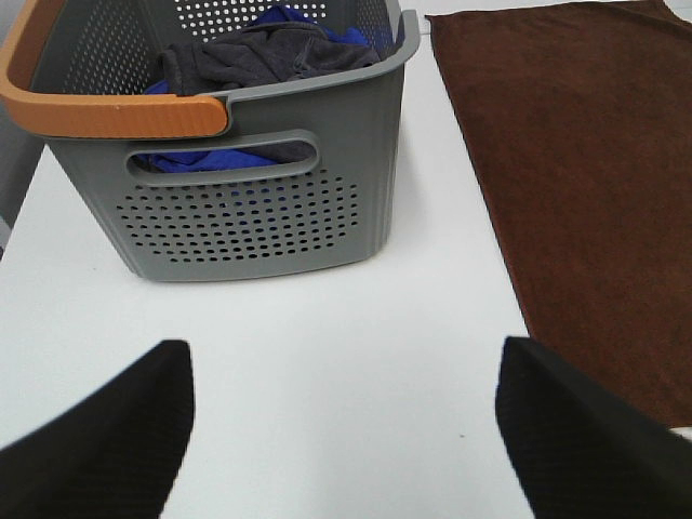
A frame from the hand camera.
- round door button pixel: not visible
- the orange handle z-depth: 30.3 cm
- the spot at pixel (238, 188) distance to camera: 36.3 cm
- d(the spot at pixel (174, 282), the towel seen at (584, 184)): 38.8 cm
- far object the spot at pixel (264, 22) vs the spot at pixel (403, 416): the spot at pixel (264, 22)
